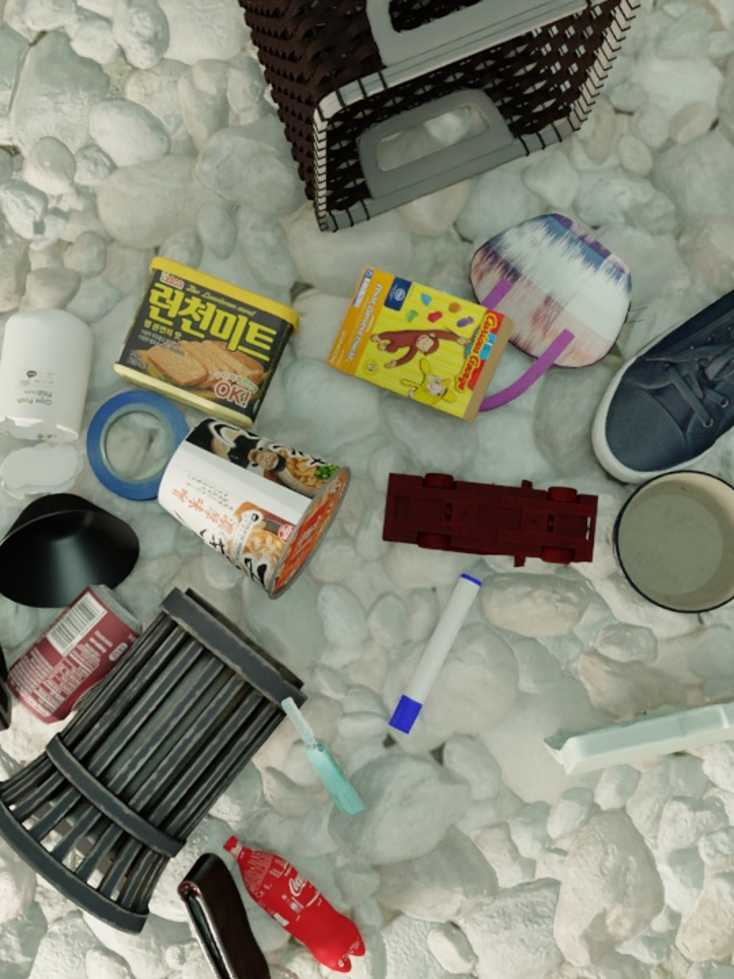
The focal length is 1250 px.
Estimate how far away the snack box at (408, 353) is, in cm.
103.5
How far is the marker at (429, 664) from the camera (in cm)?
104.7
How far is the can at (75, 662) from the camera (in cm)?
103.7
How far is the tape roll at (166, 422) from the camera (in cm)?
107.4
